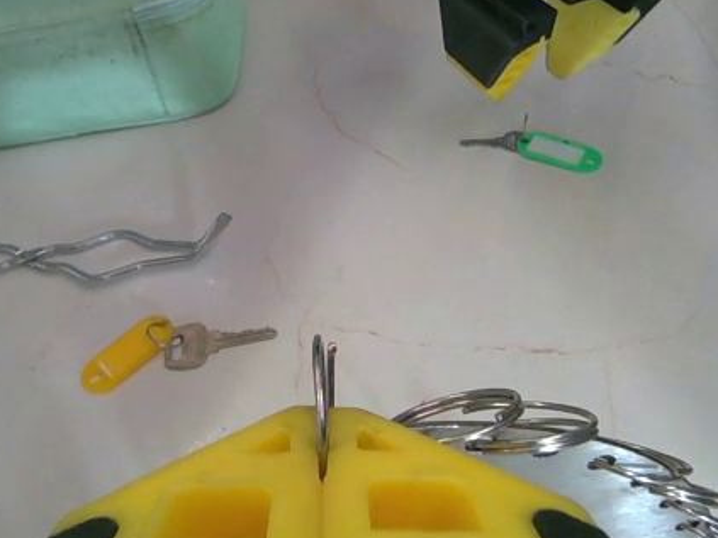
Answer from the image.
<question>If the image is revealed gradually from the bottom up, which of the yellow key near (112, 367) or the mint green pouch appears first?</question>
<answer>the yellow key</answer>
<question>Scanning the photo from its left edge to its right, does the centre come before or after the mint green pouch?</question>
<answer>after</answer>
<question>Scanning the photo from its right edge to its left, does the centre come before or after the mint green pouch?</question>
<answer>before</answer>
<question>Tearing strips off a print of this image starting at its bottom, which of the yellow key near (112, 367) or the mint green pouch is torn away first?</question>
<answer>the yellow key</answer>
